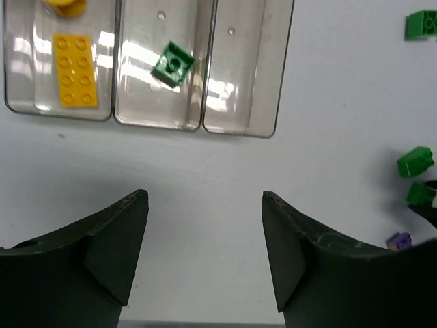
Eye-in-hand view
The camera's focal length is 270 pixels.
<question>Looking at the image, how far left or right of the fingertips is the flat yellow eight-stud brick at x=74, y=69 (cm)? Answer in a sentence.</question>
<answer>The sideways correction needed to align the end effector with the flat yellow eight-stud brick at x=74, y=69 is 12.4 cm to the left.</answer>
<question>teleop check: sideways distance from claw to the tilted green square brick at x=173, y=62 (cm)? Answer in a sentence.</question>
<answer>I need to move sideways to line up with the tilted green square brick at x=173, y=62, and the move is 3.8 cm to the left.</answer>
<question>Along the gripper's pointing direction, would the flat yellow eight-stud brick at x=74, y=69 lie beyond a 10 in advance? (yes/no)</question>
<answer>no</answer>
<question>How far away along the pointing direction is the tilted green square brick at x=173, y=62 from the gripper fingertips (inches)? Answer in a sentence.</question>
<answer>For the fingertips to be even with the tilted green square brick at x=173, y=62, the arm must advance 7.0 in.</answer>
